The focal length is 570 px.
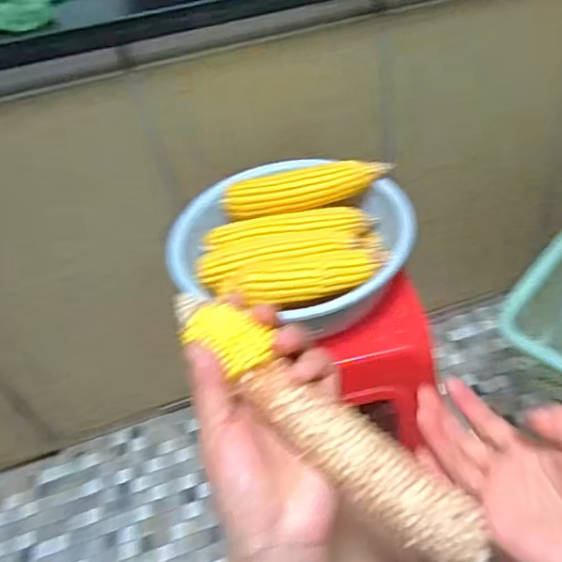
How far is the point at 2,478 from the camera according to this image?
3.993 ft

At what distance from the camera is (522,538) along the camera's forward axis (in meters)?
0.322

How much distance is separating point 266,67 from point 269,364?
0.658m

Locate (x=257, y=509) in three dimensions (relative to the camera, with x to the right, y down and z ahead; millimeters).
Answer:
(-8, 114, 293)

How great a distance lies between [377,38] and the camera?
0.861m

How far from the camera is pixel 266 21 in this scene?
2.707ft

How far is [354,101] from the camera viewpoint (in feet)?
2.962

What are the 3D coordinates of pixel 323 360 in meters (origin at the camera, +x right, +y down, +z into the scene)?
(0.027, 0.044, 0.320)

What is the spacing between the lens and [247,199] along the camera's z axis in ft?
2.495

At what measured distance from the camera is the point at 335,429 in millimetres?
291

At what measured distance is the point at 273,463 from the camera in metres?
0.315

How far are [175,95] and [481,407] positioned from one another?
63.0 cm

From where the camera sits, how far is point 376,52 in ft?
2.858

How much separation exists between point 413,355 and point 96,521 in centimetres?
72.5

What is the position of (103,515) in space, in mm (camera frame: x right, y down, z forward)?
(-309, 427, 1110)

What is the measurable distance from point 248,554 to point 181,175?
0.679 metres
